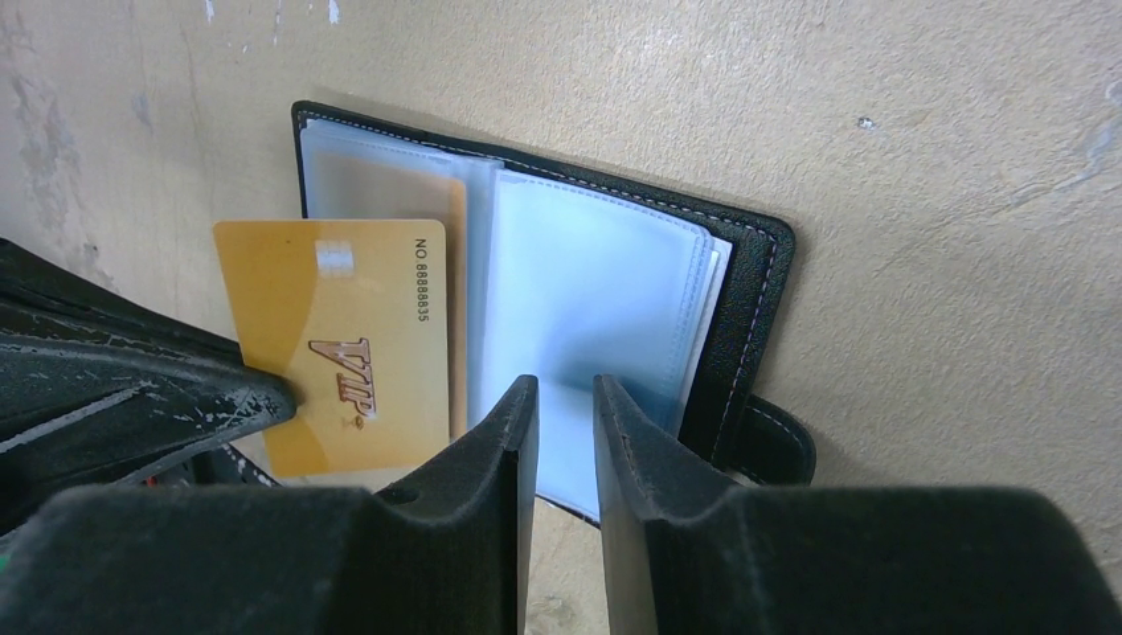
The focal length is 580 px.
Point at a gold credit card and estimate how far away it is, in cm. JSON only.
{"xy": [336, 283], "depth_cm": 15.0}
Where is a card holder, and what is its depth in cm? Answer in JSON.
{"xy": [737, 430], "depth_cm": 13.3}
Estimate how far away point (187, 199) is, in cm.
26.0
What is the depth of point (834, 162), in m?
0.11
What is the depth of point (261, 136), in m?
0.21
